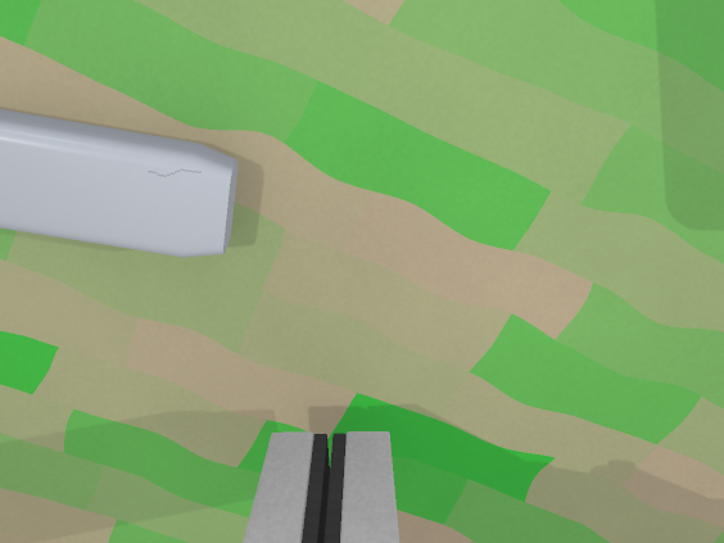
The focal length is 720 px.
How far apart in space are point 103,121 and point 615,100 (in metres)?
0.08

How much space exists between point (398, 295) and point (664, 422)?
57 mm

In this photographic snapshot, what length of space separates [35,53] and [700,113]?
0.327 feet

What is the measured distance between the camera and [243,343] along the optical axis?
0.13 m

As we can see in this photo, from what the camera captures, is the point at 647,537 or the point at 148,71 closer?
the point at 148,71

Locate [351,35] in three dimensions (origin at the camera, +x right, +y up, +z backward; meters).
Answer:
(-0.002, 0.034, -0.104)

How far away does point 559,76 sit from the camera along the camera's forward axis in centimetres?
10.7

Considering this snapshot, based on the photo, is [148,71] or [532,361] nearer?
[148,71]

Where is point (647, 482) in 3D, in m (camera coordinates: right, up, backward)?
(0.056, -0.042, -0.142)

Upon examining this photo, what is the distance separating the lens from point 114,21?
0.10 meters

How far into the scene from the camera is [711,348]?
12.8 cm

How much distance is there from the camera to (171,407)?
134mm

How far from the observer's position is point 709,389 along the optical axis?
0.13 m

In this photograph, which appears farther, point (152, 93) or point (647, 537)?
point (647, 537)

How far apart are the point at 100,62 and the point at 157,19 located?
0.01 metres

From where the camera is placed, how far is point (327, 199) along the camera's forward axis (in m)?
0.12

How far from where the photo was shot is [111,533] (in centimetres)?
14.9
